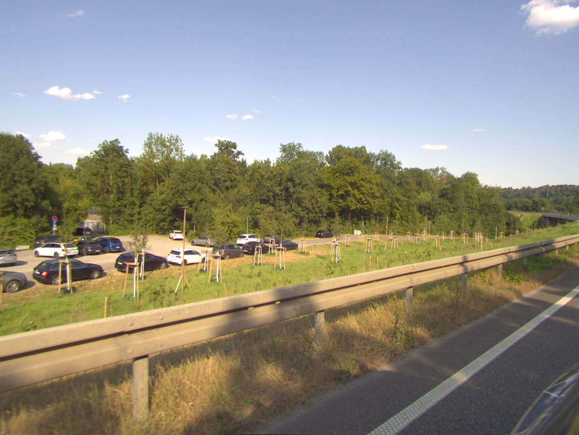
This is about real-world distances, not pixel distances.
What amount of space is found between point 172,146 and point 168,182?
10.1 m

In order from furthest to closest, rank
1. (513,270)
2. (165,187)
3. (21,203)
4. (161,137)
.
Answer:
(161,137) > (165,187) > (21,203) > (513,270)

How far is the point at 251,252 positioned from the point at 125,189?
39345mm

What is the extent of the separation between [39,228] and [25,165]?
7523 millimetres

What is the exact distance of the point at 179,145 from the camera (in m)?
65.1

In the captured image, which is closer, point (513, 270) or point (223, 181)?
point (513, 270)

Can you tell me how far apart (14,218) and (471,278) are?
48540 millimetres

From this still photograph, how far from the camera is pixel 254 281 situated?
2228cm

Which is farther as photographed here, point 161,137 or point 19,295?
point 161,137

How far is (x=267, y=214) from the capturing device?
63063 millimetres

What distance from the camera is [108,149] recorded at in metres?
58.5

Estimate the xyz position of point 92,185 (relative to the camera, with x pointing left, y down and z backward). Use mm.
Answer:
(34088, -5286, -59829)

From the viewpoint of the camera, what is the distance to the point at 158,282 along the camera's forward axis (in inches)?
986

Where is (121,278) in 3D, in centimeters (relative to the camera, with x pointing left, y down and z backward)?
(1226, 427, -2538)

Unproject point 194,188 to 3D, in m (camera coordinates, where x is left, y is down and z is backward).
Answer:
(15.14, -4.37, -55.83)

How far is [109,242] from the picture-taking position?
37.9m

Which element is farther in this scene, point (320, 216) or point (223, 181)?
point (223, 181)

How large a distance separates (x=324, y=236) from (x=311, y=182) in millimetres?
13520

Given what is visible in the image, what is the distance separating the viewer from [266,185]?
6130 cm

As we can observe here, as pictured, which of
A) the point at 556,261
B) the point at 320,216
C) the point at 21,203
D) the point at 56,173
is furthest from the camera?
the point at 320,216

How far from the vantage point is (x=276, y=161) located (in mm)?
71561

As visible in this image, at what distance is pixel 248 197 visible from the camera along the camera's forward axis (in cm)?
6098

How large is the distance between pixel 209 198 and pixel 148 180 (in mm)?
17279
